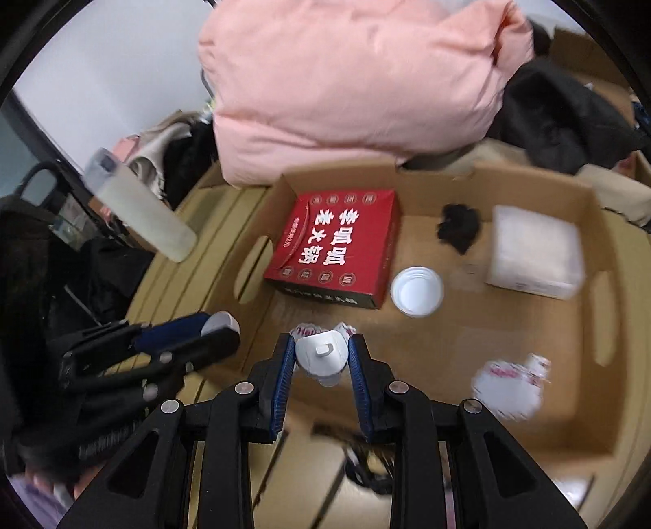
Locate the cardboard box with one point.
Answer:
[585, 195]

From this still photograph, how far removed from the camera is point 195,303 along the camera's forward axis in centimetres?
29.6

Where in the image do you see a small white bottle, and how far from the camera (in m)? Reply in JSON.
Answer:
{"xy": [321, 361], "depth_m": 0.119}

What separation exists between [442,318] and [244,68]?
12.67 inches

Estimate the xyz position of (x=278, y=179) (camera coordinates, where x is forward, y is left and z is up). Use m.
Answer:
(0.241, 0.044, 0.098)

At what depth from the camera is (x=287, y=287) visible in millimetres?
224

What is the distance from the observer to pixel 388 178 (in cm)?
20.5

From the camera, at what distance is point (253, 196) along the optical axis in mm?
365

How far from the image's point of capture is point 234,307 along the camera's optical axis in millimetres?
211

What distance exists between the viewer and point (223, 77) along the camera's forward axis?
0.719ft

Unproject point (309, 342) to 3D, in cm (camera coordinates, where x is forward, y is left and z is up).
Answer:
(12.9, 0.7, -3.5)

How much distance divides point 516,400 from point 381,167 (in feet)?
0.711

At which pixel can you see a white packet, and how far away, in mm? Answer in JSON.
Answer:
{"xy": [534, 255], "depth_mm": 133}

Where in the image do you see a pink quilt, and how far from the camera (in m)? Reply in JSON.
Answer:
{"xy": [359, 81], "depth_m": 0.174}

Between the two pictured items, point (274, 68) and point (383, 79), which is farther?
point (274, 68)

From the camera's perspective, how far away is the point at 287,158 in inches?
10.62

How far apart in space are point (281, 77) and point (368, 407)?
0.278 m

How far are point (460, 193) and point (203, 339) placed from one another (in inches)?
8.63

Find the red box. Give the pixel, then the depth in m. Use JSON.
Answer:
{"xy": [335, 248], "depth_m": 0.207}

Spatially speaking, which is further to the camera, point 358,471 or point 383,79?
point 383,79

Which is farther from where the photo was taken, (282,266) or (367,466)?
(282,266)

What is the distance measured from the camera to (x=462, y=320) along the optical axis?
168 millimetres
